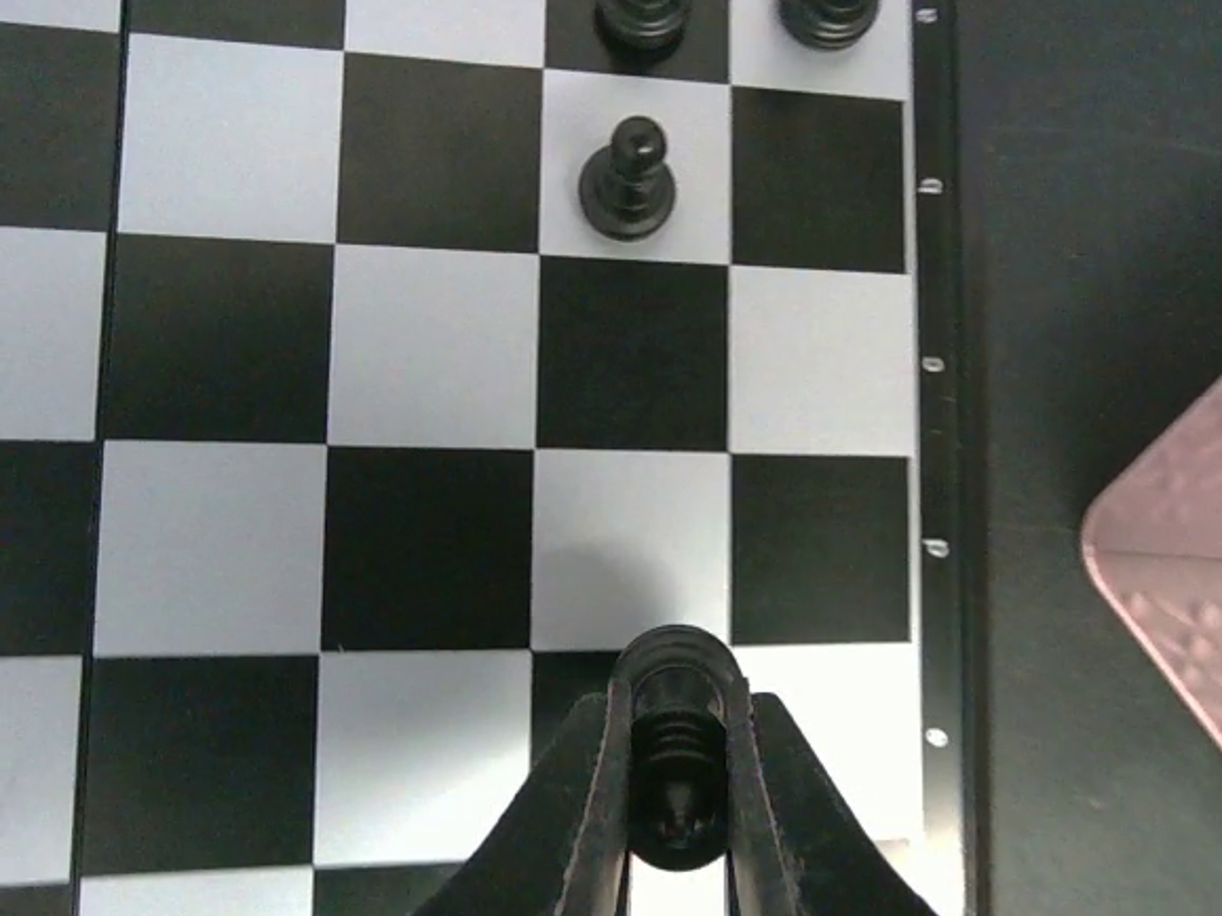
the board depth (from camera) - 12.7 cm
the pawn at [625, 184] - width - 1.5 cm
